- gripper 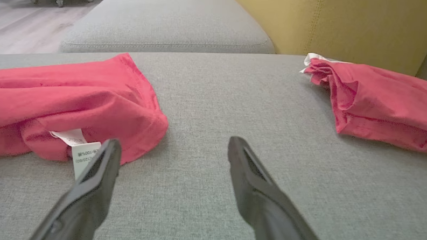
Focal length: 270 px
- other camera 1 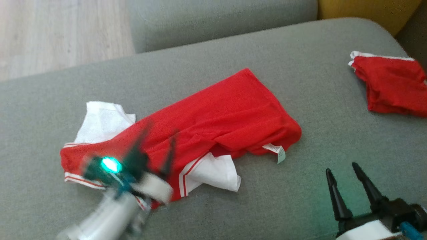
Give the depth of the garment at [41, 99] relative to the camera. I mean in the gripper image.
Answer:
194 millimeters
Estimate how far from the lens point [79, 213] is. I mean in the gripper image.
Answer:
67 millimeters
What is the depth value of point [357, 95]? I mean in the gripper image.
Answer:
261 millimeters
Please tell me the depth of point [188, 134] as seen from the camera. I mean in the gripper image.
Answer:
255 millimeters
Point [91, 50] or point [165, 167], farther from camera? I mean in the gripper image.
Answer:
point [91, 50]
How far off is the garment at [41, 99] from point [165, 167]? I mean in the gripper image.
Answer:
115 millimeters
